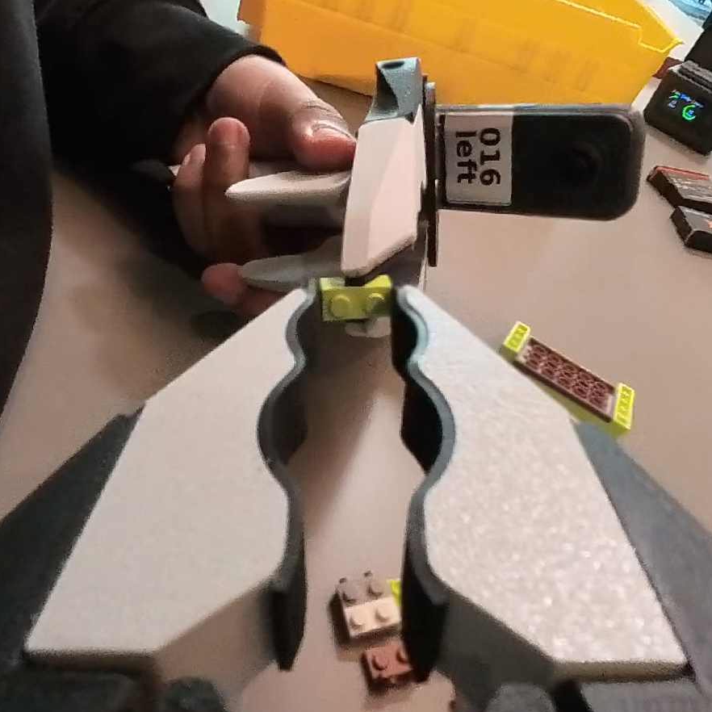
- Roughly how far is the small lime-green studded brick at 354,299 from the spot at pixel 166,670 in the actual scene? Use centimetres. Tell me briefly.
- 9.6 centimeters
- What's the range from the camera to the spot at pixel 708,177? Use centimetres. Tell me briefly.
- About 53.4 centimeters from the camera.
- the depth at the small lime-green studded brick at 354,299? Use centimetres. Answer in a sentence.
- Its depth is about 14.8 centimeters.
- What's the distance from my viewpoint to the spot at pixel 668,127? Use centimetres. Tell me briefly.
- Somewhere near 61.6 centimeters.
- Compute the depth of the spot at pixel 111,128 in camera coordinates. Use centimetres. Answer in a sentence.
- I'd say 31.1 centimeters.
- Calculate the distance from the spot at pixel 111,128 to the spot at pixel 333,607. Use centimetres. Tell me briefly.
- Roughly 24.2 centimeters in a straight line.
